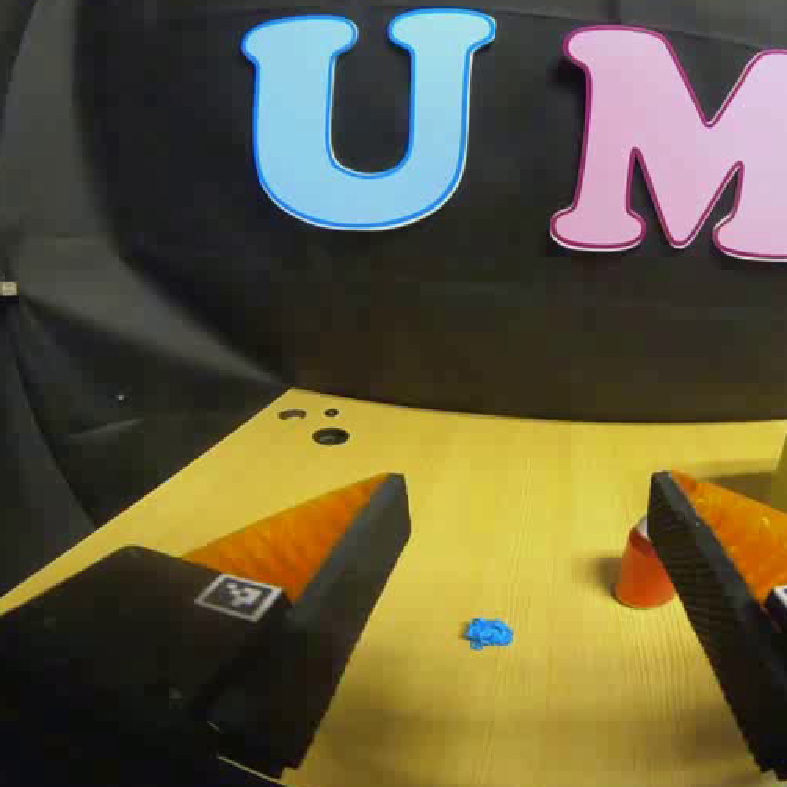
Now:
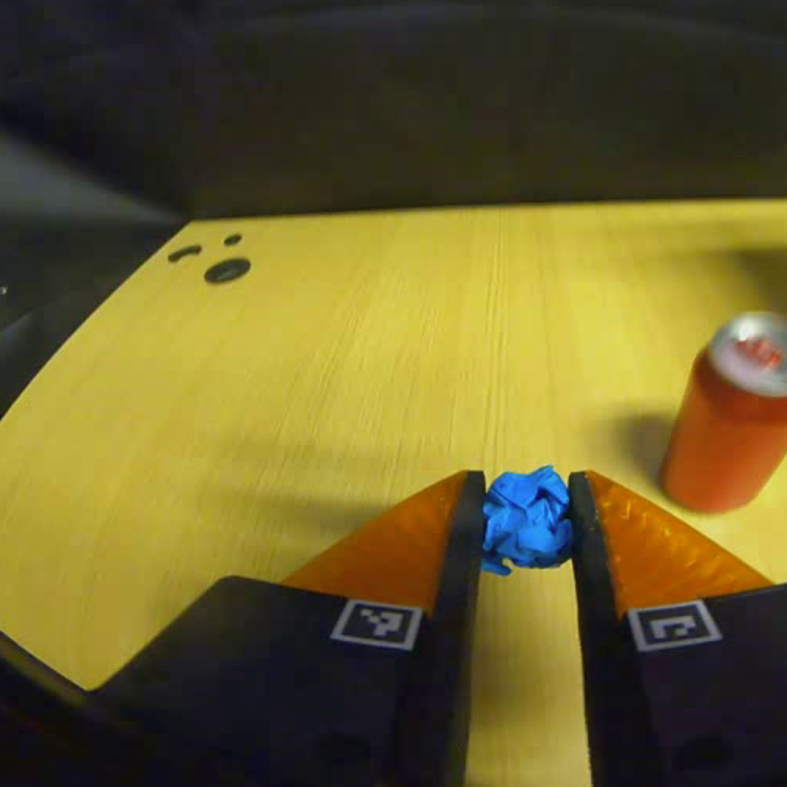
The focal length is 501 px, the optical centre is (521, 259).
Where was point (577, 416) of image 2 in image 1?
[569, 555]
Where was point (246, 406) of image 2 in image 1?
hidden
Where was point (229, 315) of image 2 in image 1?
[334, 467]
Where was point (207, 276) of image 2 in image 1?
[314, 437]
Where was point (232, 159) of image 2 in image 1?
[345, 356]
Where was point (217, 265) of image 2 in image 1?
[321, 430]
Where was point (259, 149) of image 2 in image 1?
[368, 354]
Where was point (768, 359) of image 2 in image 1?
hidden
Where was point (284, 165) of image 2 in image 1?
[384, 368]
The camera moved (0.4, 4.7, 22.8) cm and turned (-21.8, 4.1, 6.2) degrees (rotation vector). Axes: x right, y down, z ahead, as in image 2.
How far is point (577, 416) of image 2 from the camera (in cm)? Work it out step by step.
Same point in image 1: (569, 555)
Lens distortion: too large to triangulate
Depth ≈ 30.3 cm
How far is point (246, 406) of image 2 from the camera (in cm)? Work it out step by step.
Same point in image 1: hidden, so can't triangulate
Depth ≈ 29.8 cm
